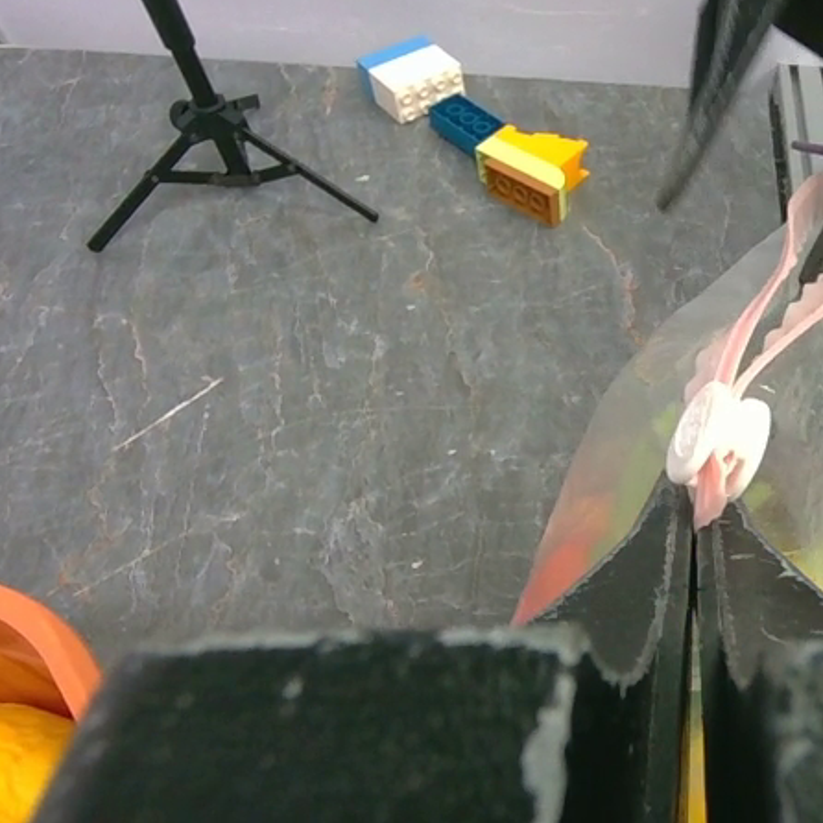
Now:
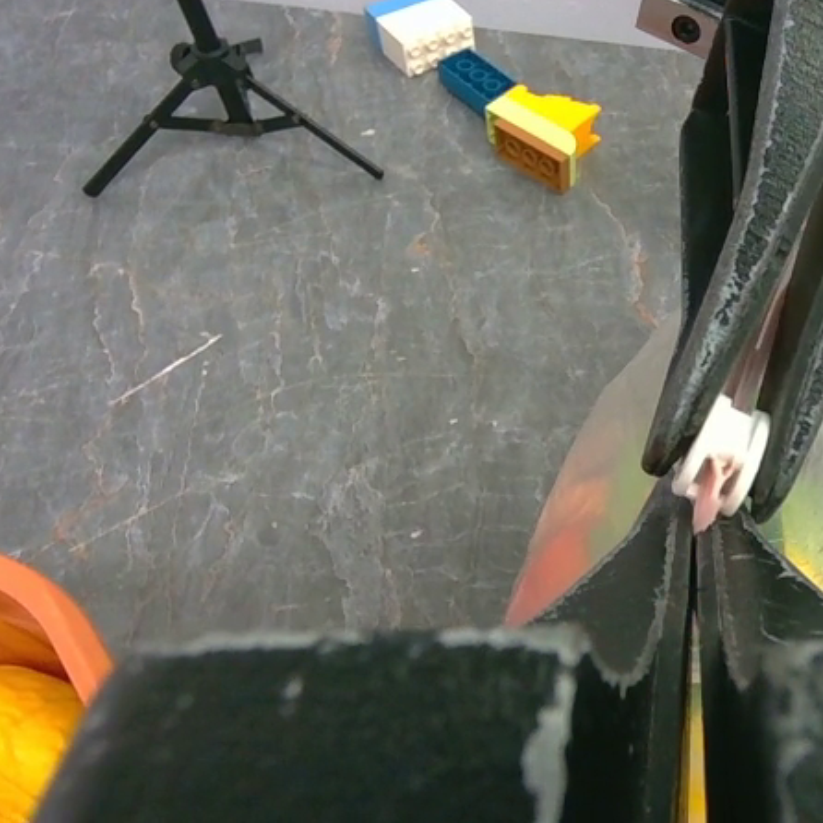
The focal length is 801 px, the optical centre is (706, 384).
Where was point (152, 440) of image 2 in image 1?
[155, 483]
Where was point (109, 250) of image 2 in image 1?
[113, 301]
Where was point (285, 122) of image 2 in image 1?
[281, 171]
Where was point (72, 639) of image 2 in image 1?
[71, 666]
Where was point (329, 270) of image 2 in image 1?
[327, 311]
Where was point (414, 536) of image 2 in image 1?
[415, 566]
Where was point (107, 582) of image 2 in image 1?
[112, 624]
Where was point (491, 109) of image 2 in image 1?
[481, 149]
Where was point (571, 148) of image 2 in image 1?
[560, 183]
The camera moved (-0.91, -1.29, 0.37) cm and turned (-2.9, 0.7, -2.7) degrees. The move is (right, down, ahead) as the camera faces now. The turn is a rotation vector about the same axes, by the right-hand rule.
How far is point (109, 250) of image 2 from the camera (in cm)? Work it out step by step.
Same point in image 1: (113, 301)
Lens distortion: too large to triangulate
Depth by eye ~ 51.1 cm
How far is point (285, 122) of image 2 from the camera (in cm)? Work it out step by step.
Same point in image 1: (281, 171)
Lens distortion: small
With the camera's turn undone = (281, 171) rotated by (2.9, -0.7, 2.7) degrees = (273, 105)
Parallax in y = 105 - 122 = -17 px
Pixels from centre = 105 - 384 = -279 px
Depth = (focal length * move down - pixels from centre * move ahead) / parallax = (801 * (-1.29) - (-279) * 0.37) / (-17) = (-1033.29 - (-103.23)) / (-17) = -930.06 / (-17) = 54.7 cm
